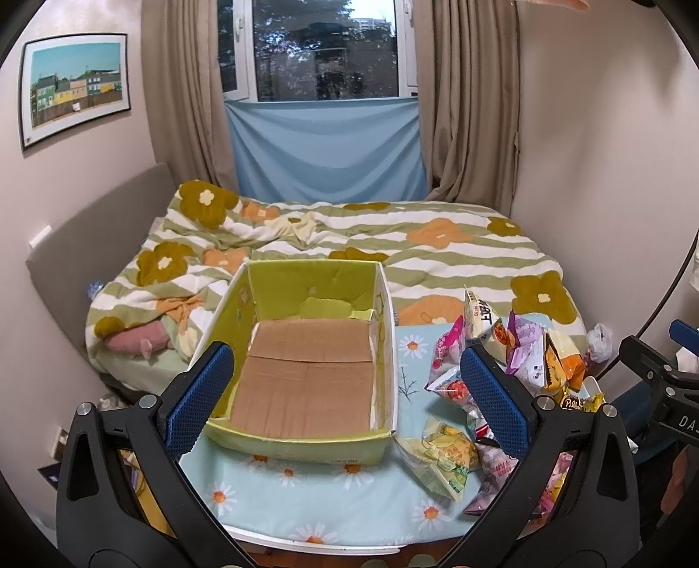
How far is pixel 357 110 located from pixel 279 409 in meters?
1.543

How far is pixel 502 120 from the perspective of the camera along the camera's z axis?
1.205 metres

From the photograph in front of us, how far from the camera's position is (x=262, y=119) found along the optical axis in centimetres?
139.7

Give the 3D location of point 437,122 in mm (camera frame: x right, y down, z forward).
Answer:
(467, -765, 1216)

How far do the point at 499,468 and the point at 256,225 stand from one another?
3.918ft

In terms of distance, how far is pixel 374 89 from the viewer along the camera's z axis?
52.58 inches

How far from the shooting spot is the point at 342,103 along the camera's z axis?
1369mm

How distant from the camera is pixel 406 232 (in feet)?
3.836

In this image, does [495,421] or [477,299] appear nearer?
[495,421]

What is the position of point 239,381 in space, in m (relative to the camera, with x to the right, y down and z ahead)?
(-0.183, 0.192, 0.398)

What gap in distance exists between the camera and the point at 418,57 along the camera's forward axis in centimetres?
106.8

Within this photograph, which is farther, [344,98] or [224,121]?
[344,98]

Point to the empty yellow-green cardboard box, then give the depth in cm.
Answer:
[305,375], 41.9 cm

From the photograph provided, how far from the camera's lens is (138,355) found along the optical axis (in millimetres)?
659

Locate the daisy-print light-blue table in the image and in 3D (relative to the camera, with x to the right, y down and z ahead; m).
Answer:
(305,493), at (-0.057, 0.301, 0.260)

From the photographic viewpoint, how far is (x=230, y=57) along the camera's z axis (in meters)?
1.134

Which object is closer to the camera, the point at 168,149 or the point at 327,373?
the point at 327,373

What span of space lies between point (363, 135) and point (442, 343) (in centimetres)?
141.2

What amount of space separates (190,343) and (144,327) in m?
0.189
